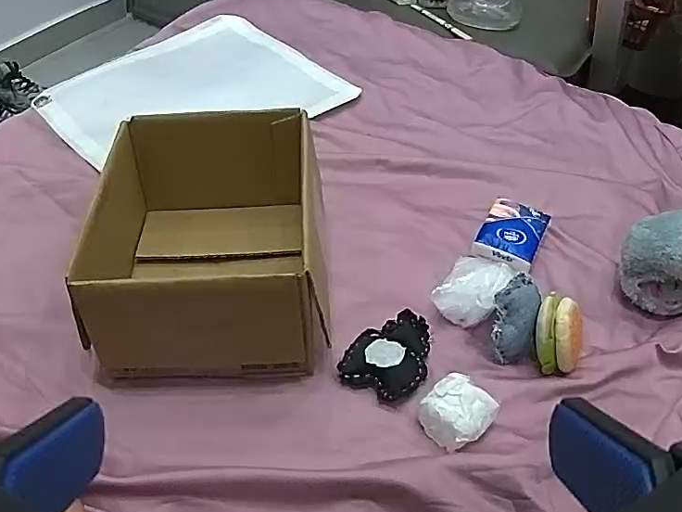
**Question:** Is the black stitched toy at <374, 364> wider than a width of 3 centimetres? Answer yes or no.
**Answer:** yes

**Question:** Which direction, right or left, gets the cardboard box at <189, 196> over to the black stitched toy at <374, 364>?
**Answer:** right

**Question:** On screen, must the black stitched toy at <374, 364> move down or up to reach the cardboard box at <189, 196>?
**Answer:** up

